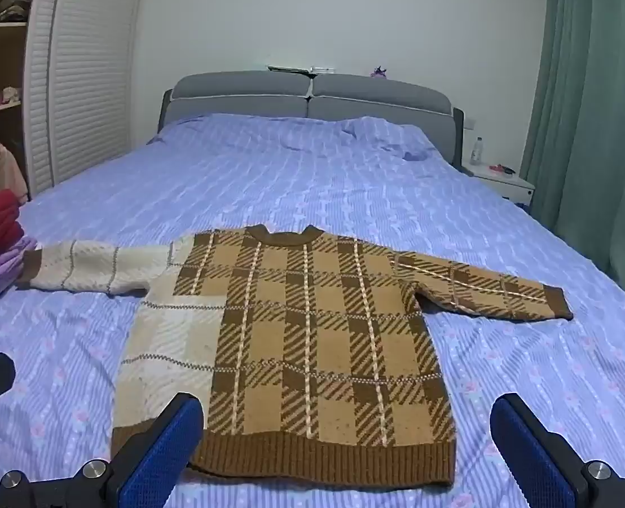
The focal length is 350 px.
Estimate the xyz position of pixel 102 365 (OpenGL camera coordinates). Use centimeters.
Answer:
(-25.7, -12.4, -34.9)

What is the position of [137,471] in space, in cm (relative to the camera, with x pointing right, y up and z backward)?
(-4.3, -4.9, -6.2)

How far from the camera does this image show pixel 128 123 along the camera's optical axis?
2.260 metres

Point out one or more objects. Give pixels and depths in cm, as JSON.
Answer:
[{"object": "white nightstand", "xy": [501, 180], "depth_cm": 205.3}]

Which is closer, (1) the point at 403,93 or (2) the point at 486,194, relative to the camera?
(2) the point at 486,194

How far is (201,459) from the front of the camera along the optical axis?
0.259m

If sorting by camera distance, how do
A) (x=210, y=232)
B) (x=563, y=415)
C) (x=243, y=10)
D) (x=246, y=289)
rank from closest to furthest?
1. (x=563, y=415)
2. (x=246, y=289)
3. (x=210, y=232)
4. (x=243, y=10)

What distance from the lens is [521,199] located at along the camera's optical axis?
2045mm

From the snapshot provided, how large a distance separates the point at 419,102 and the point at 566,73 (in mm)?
989

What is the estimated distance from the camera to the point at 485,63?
6.315ft

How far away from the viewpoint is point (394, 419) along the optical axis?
1.045 ft

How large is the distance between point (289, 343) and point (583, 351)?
432 millimetres

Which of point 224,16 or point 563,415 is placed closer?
point 563,415

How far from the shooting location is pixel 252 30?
1.985m

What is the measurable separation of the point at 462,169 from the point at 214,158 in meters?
1.626

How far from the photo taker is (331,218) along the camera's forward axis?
718 mm

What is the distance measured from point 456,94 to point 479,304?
211.1 cm

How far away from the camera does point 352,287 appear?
49.0 cm
